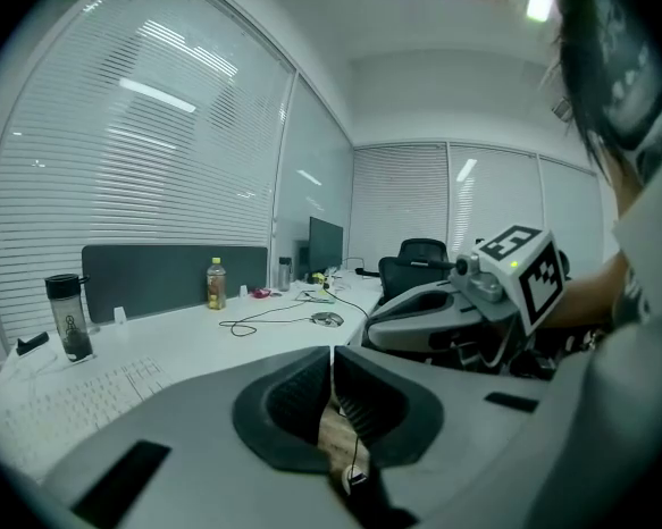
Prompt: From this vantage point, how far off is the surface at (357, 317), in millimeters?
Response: The surface at (357, 317) sits about 709 millimeters away.

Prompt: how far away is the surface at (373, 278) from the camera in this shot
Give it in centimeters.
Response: Roughly 165.9 centimeters from the viewpoint.

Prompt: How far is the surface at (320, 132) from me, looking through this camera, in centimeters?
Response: Approximately 129.8 centimeters.

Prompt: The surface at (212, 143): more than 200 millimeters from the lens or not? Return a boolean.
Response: True

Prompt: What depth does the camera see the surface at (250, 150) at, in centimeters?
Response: 76.0 centimeters, roughly.

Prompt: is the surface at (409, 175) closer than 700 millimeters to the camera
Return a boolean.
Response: False

